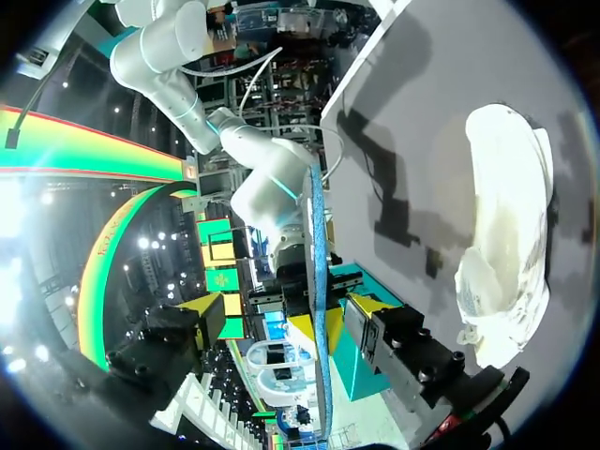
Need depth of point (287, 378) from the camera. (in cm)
The depth is 447.3 centimeters.

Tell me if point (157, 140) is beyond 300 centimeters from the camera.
yes

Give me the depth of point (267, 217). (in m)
Maybe 0.357 meters.

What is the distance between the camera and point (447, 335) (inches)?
Point (447, 335) sits about 9.1 inches away.

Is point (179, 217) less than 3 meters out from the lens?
no

